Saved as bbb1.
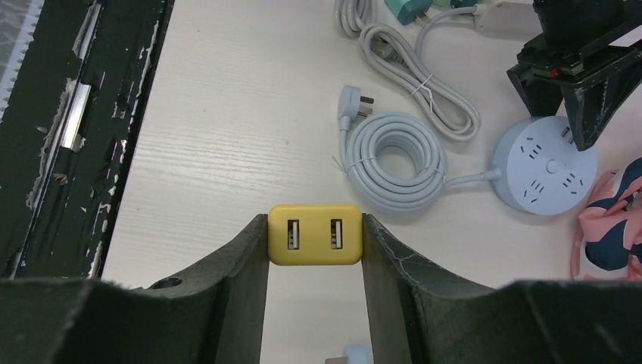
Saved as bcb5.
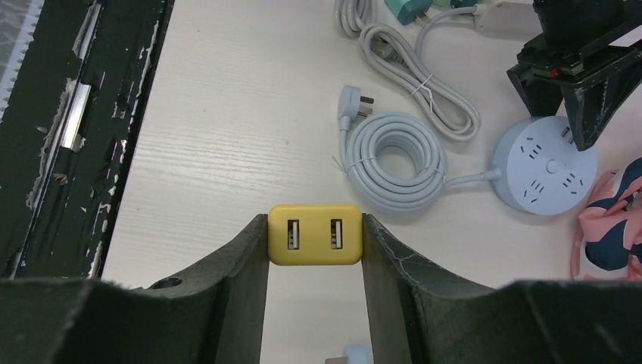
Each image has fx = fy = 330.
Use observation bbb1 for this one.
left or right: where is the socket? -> Right.
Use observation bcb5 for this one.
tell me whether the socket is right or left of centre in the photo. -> Right.
